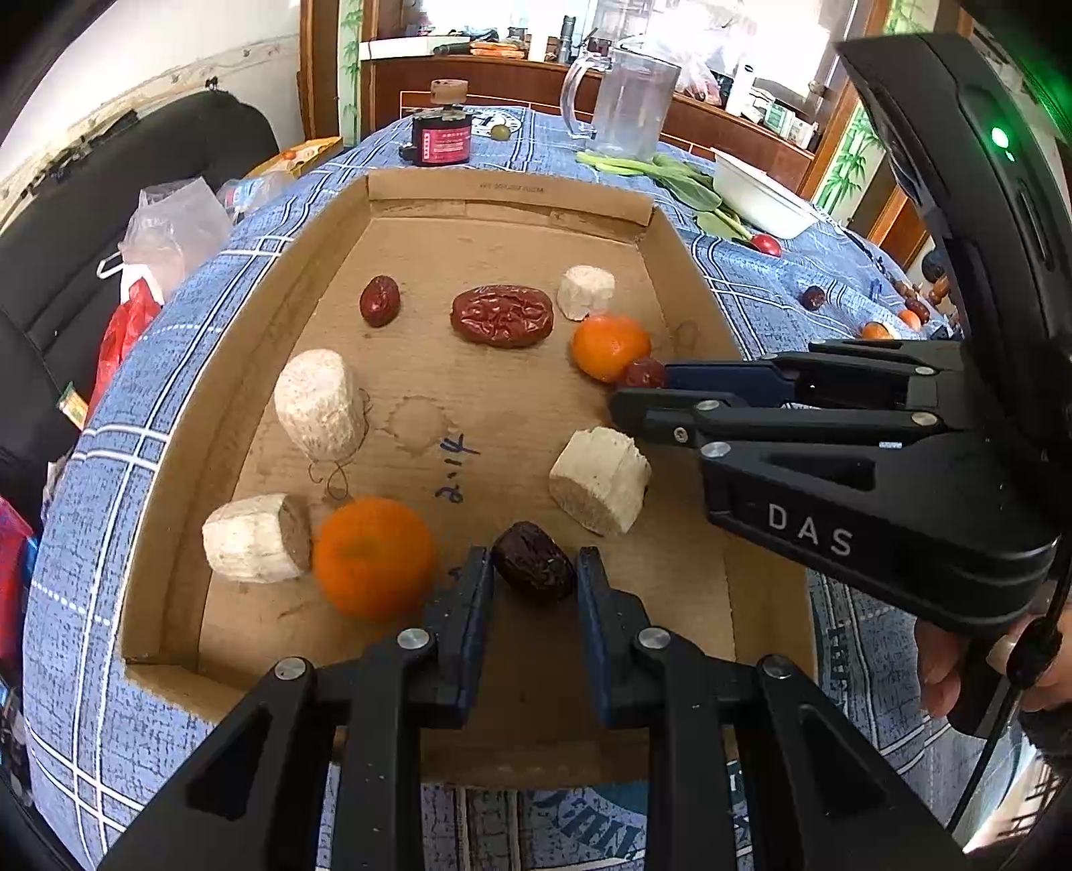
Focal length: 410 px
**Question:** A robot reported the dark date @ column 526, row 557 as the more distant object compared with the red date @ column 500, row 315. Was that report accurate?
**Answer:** no

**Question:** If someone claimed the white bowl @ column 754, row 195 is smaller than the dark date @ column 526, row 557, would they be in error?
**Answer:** yes

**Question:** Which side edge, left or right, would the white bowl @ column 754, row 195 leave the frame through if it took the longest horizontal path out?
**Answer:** left

